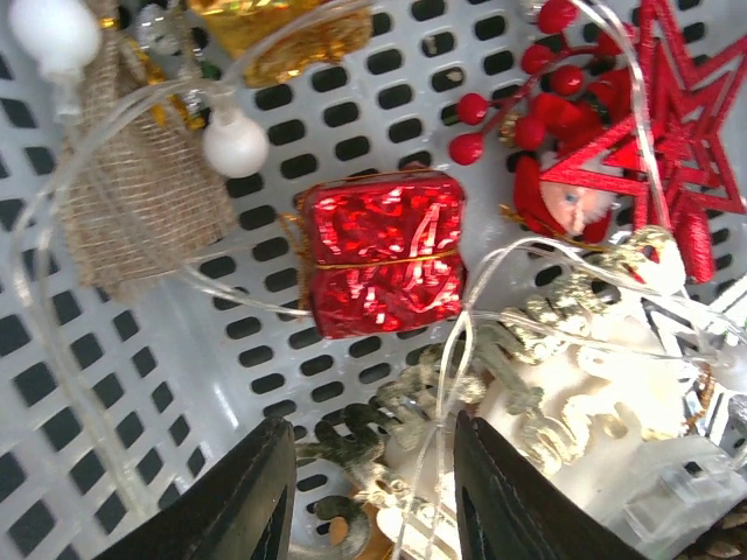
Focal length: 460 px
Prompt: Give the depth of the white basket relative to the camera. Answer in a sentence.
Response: The estimated depth of the white basket from the camera is 13.2 centimeters.

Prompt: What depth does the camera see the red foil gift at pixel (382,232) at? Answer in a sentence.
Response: The red foil gift at pixel (382,232) is at a depth of 9.8 centimeters.

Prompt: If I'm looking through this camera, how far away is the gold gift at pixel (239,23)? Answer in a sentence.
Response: Seen from the camera, the gold gift at pixel (239,23) lies at a depth of 8.6 centimeters.

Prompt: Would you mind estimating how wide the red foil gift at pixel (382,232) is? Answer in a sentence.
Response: The red foil gift at pixel (382,232) measures 3.2 centimeters across.

